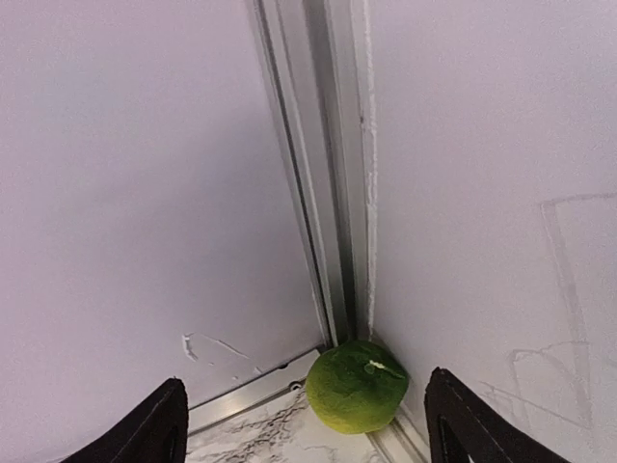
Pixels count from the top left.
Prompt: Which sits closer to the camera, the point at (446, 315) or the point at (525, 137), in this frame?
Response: the point at (525, 137)

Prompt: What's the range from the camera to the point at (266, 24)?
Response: 11 cm

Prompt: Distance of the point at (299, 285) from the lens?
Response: 23 cm

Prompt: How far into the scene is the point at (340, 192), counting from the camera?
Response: 16 cm

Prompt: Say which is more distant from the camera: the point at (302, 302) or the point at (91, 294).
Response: the point at (302, 302)

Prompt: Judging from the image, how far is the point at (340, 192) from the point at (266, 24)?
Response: 8 cm

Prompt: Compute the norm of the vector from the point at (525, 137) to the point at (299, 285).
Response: 18 cm

